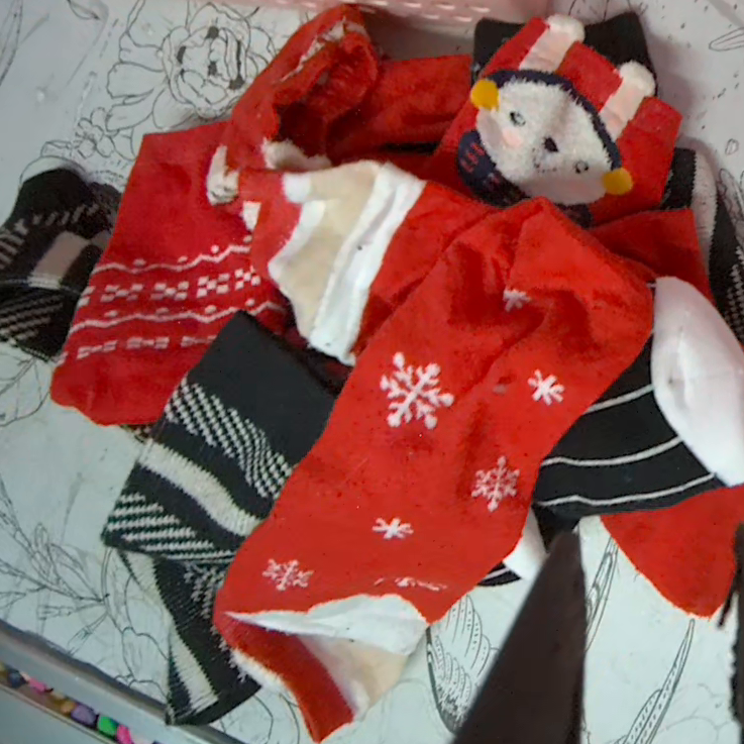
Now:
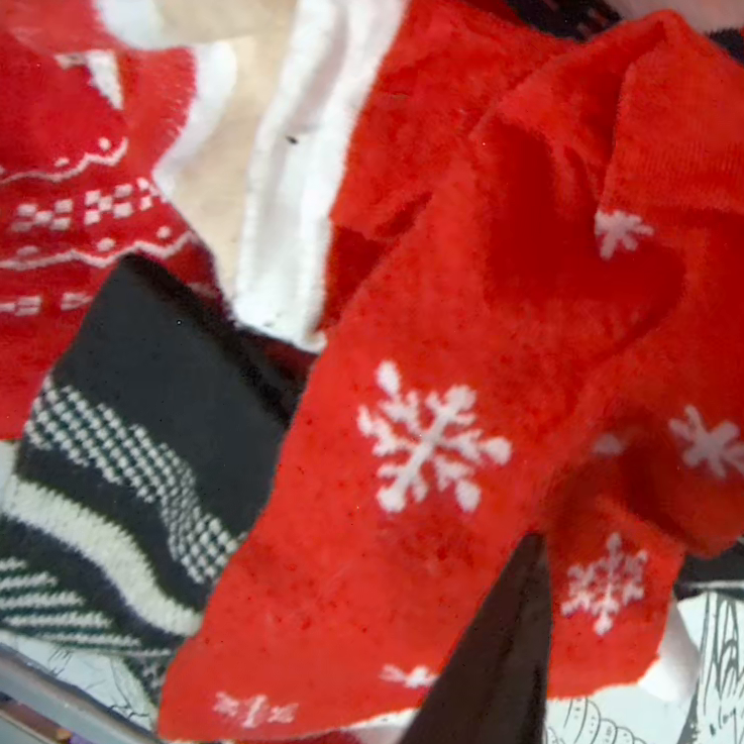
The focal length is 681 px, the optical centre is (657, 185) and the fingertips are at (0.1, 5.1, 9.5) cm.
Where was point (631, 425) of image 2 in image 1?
[511, 381]
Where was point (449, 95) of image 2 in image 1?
[437, 231]
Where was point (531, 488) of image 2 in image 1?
[463, 412]
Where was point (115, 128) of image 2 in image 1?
[223, 240]
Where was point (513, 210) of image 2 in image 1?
[464, 285]
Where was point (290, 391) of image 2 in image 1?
[336, 379]
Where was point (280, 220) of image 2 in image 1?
[343, 289]
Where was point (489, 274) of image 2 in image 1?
[451, 312]
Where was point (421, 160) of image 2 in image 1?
[421, 260]
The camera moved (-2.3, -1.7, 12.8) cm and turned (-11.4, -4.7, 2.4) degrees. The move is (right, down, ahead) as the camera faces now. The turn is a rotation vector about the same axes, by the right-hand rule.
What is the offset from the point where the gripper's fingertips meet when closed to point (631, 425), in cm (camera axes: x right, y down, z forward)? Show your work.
In image 1: (511, 381)
Lens distortion: small, but non-square pixels can throw off triangulation
Estimated depth: about 9.8 cm
Right of the camera: about -0.4 cm
Down from the camera: about 3.2 cm
Offset = (right, down, depth) - fingertips = (-0.4, 3.2, 9.8) - (0.1, 5.1, 9.5) = (-0.5, -1.9, 0.3) cm
If I closed now, would that point be between the fingertips? maybe
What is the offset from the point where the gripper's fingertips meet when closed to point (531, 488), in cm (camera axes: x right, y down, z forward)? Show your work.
In image 1: (463, 412)
Lens distortion: small
Without the rotation = (463, 412) rotated by (11.4, 4.7, -2.4) degrees = (536, 272)
Disparity in y = 272 - 488 = -216 px
Pixels from centre = 272 - 185 = 87 px
Depth = (focal length * move down - pixels from centre * move ahead) / disparity = (681 * (-1.7) - 87 * 12.8) / (-216) = (-1157.7 - 1113.6) / (-216) = -2271.3 / (-216) = 10.5 cm
Right of the camera: about -1.9 cm
Down from the camera: about 4.3 cm
Offset = (right, down, depth) - fingertips = (-1.9, 4.3, 10.5) - (0.1, 5.1, 9.5) = (-2.0, -0.8, 1.0) cm
If I closed now, would that point be between the fingertips? maybe
